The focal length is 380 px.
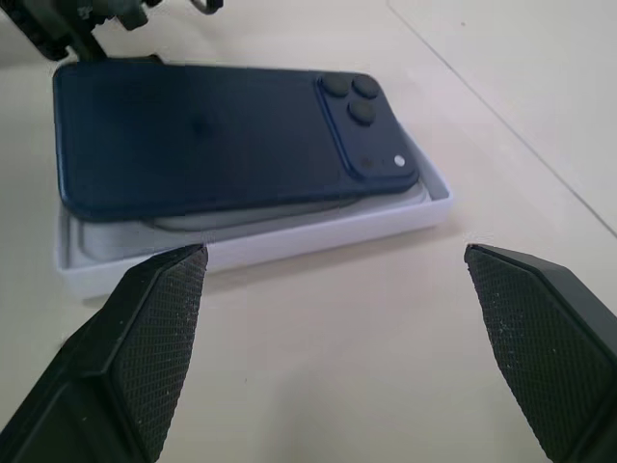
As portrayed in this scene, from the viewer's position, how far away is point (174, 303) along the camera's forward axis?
0.078 m

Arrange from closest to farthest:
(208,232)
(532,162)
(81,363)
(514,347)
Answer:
(81,363)
(514,347)
(208,232)
(532,162)

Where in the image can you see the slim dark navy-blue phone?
(222,134)

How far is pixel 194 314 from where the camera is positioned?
9.0 cm

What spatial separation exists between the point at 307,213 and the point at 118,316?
127mm

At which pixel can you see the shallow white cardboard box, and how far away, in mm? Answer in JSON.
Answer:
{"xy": [317, 234], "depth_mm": 176}

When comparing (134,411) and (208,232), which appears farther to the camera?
(208,232)

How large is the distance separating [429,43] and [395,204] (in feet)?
0.686

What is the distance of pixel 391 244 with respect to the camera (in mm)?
196

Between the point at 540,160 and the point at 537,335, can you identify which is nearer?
the point at 537,335

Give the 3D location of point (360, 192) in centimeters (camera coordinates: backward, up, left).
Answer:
(-17.9, 1.8, -2.6)

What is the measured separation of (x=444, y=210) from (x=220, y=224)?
0.116 meters

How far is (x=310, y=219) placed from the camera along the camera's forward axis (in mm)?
185

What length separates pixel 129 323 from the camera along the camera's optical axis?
0.201 feet

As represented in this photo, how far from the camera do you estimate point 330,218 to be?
7.41 inches

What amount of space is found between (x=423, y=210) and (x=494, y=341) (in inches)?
4.48

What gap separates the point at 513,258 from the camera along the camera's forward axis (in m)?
0.081

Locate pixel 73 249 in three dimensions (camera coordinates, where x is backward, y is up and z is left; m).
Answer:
(-0.149, -0.007, 0.090)

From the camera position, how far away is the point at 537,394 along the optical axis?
0.071 meters
